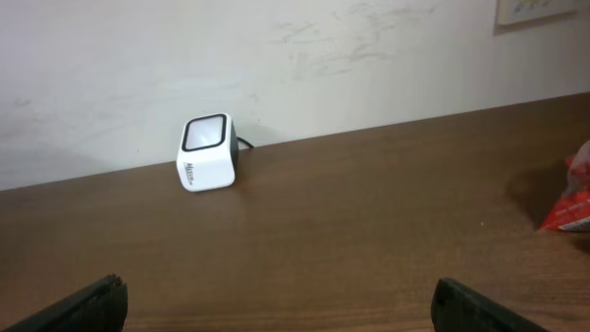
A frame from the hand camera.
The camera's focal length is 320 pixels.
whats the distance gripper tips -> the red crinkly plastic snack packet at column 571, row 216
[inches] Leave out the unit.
13.3
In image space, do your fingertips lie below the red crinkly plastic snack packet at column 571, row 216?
yes
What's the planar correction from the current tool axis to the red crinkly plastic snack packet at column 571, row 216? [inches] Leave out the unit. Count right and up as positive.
[10.7, -3.4]
